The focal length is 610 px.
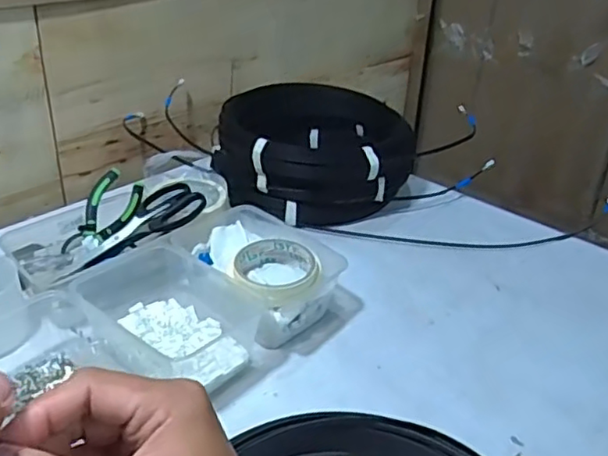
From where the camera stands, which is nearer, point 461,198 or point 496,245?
point 496,245

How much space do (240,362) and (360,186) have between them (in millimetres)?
314

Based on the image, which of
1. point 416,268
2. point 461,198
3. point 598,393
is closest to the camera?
point 598,393

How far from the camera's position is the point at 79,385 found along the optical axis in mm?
263

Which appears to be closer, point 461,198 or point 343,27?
point 461,198

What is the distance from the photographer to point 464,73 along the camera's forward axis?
4.849ft

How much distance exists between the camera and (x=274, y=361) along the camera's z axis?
61.7 centimetres

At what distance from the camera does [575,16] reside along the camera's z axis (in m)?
1.23

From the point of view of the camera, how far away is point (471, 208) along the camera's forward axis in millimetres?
904

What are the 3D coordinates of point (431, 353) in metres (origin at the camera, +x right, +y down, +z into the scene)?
(0.130, 0.128, 0.624)

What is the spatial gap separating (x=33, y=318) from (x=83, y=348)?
0.238 ft

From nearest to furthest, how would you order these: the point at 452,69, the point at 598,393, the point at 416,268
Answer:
the point at 598,393, the point at 416,268, the point at 452,69

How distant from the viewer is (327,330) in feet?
2.18

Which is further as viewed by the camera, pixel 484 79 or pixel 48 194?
pixel 484 79

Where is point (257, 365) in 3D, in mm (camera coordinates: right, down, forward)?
(-46, 136, 610)

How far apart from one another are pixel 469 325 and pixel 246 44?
71.2 cm

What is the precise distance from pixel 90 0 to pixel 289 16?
1.401ft

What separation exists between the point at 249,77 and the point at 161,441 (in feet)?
3.23

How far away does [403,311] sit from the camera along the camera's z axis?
688 mm

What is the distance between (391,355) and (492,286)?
0.18 m

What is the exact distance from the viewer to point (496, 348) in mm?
626

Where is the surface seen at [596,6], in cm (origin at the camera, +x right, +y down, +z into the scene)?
(57.4, -43.4, 118.8)

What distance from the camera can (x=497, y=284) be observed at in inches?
28.84
